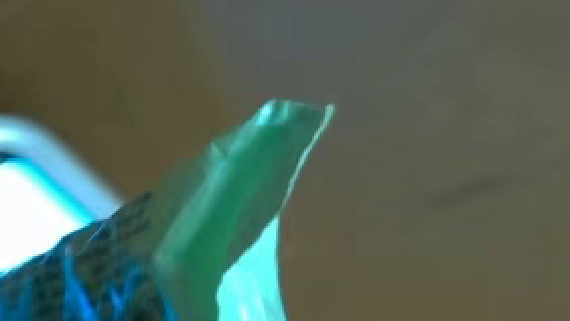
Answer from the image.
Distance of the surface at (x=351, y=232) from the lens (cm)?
27.4cm
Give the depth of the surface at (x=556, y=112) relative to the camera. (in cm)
23.2cm
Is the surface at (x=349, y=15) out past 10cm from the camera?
Yes
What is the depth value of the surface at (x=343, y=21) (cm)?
22.9cm
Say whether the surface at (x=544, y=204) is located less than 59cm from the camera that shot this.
Yes
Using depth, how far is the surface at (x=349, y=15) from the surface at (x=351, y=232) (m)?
0.091m
